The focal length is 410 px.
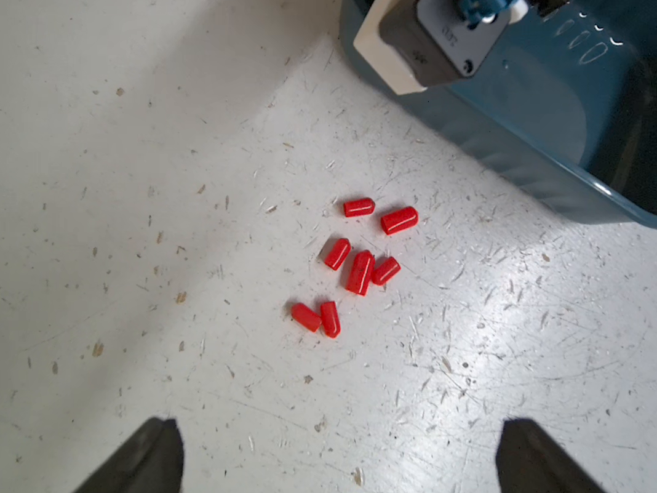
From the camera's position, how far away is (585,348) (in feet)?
0.87

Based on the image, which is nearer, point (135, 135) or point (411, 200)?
point (135, 135)

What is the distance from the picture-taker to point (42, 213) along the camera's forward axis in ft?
0.71

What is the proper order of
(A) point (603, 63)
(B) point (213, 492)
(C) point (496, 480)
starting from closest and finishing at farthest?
1. (B) point (213, 492)
2. (C) point (496, 480)
3. (A) point (603, 63)

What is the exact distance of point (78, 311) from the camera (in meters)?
0.22

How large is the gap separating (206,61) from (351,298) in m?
0.15

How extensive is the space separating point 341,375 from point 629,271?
0.21 meters

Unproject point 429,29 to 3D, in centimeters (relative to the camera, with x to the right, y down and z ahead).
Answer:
(3.6, -7.2, 13.8)

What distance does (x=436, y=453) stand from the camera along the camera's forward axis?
244mm

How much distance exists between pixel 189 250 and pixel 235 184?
0.04 meters

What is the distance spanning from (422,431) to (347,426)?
0.04 meters

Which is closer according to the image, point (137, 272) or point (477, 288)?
point (137, 272)

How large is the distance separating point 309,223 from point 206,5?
0.14m

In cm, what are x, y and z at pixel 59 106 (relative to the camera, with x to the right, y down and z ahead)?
(-14.5, -7.2, 22.2)

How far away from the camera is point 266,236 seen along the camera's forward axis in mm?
236

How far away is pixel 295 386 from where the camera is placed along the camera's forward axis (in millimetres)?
233

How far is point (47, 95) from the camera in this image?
221 millimetres

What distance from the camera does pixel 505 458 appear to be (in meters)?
0.10

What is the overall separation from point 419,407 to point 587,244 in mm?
152

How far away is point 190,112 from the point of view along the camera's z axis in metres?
0.23

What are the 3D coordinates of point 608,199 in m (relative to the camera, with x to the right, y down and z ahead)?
(0.146, -0.024, 0.209)

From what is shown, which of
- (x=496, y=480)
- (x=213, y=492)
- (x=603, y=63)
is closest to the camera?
(x=213, y=492)
